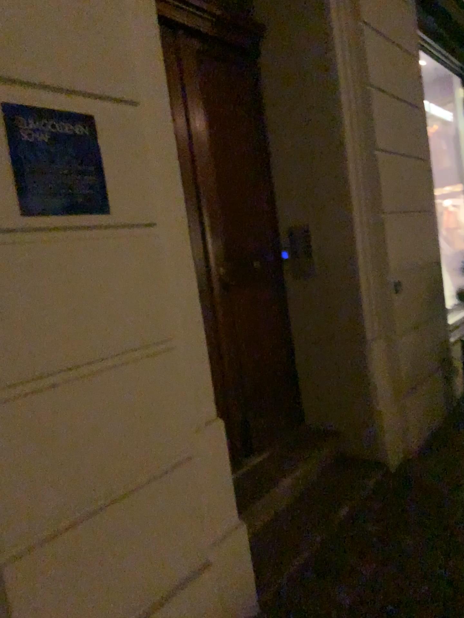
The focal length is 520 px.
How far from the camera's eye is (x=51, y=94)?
1.39 meters

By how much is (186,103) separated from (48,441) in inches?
79.4

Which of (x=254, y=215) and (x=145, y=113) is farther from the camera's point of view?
(x=254, y=215)

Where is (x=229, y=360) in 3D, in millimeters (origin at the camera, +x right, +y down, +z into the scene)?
(-7, 326, 2934)

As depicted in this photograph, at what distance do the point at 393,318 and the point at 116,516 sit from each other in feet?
7.81

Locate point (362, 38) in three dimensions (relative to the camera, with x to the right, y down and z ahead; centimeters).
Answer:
(81, -162, 317)

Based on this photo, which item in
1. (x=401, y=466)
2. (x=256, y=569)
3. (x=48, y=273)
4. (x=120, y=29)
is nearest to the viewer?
(x=48, y=273)

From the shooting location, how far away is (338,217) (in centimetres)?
308

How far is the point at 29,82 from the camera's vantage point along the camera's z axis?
134 centimetres

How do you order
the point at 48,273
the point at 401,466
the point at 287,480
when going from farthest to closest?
the point at 401,466 → the point at 287,480 → the point at 48,273

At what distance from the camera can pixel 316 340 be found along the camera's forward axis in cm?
325

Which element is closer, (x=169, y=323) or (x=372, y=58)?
(x=169, y=323)

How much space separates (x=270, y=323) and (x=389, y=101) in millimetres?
1697

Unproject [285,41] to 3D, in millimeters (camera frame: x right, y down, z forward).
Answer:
(322, -1554, 3078)

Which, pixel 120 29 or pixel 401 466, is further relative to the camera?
pixel 401 466

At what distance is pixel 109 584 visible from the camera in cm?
144

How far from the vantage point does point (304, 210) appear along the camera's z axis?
317 cm

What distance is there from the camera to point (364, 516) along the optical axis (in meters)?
2.53

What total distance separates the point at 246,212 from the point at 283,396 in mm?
1193

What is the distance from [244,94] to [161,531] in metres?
2.58

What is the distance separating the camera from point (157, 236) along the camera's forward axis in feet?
5.63

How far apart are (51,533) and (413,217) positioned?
3188 millimetres

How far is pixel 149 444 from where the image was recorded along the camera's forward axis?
1.60 metres
